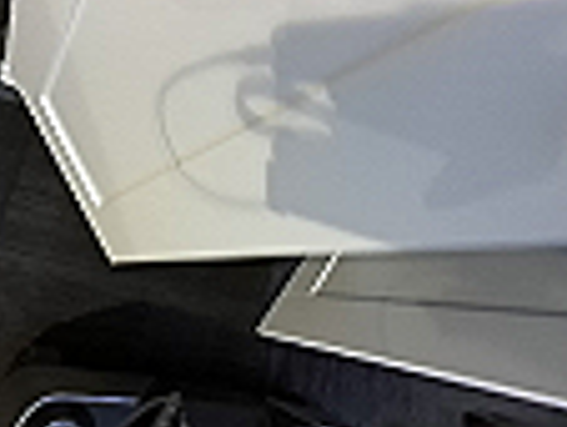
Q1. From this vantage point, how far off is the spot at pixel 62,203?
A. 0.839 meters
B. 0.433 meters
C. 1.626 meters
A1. A

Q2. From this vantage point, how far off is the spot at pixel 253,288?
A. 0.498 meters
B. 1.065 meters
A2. B

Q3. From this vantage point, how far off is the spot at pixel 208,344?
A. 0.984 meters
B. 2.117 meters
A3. A

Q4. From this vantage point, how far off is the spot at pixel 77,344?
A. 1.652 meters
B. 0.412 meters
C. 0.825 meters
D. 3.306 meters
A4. C

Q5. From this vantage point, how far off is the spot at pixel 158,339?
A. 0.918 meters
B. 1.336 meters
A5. A

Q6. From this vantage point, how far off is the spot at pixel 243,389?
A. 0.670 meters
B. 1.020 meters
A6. B

